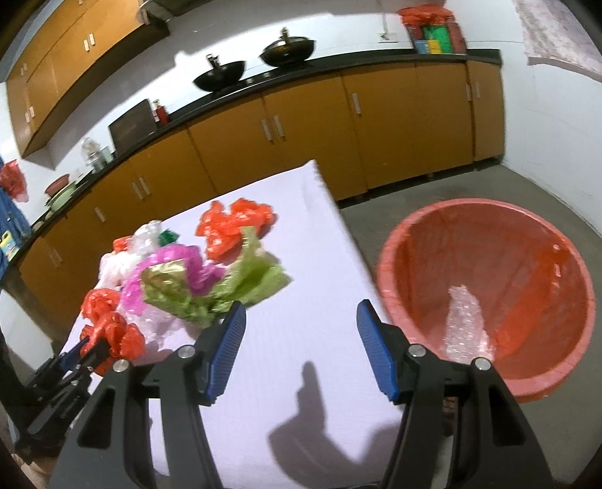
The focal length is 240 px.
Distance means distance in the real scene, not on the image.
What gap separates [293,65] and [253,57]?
0.390 m

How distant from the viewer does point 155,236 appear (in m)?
0.323

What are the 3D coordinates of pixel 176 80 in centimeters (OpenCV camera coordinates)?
(-85.7, -112.6, 117.1)

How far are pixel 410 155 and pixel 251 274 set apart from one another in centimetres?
121.7

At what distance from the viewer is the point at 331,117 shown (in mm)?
995

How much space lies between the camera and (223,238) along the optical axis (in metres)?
0.307

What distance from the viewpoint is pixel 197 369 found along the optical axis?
0.068m

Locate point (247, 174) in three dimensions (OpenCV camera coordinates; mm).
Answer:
(-263, -343, 1115)

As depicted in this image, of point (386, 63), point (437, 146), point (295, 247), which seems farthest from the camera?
point (437, 146)

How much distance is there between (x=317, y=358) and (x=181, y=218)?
0.500m

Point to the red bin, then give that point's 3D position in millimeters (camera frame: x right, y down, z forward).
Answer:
[497,234], at (298, -16, 269)

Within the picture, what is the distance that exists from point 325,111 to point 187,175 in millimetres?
744

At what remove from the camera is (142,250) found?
0.313 meters

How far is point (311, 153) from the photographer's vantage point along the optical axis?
3.585 ft

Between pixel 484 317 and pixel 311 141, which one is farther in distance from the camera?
pixel 311 141

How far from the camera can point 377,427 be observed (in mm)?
118

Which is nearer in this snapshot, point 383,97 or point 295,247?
point 295,247

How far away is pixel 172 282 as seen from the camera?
0.201 m
